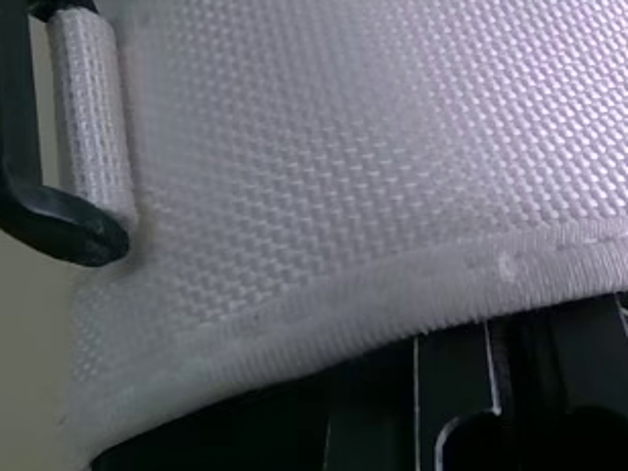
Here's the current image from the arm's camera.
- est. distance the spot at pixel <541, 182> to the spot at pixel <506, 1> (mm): 22
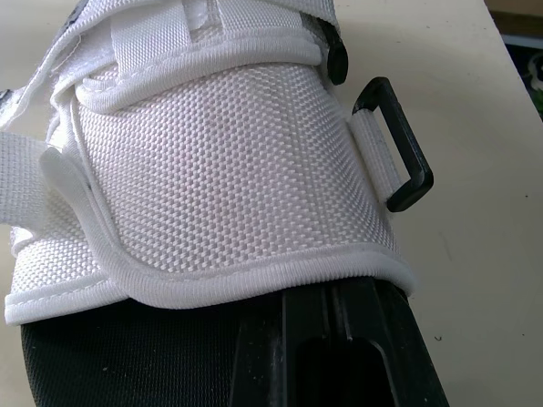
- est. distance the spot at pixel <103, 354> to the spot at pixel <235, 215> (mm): 49
